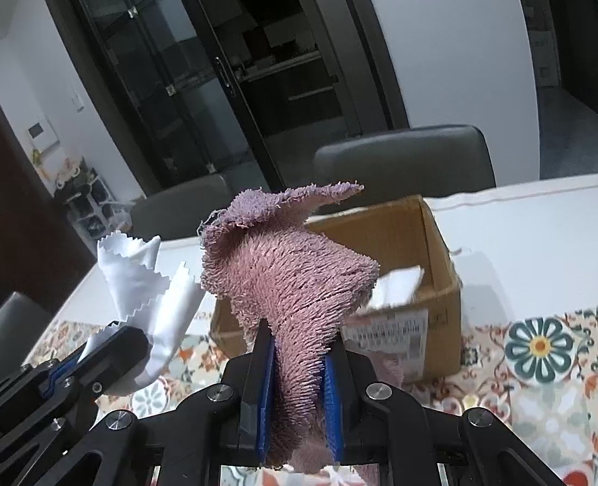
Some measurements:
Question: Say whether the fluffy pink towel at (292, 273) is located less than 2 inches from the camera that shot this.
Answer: No

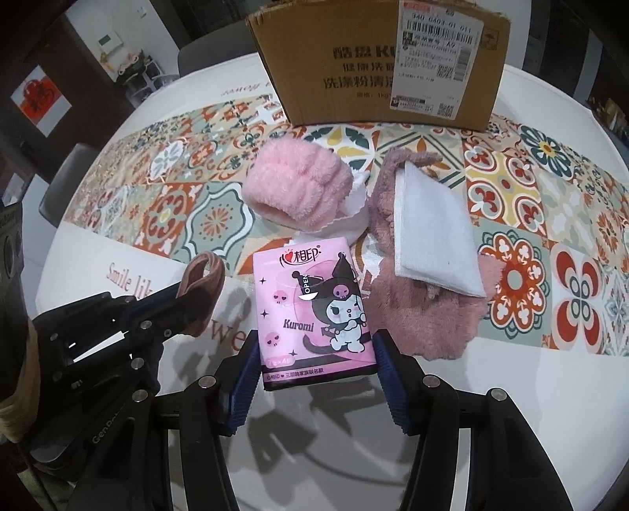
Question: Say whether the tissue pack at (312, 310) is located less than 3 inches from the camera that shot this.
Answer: No

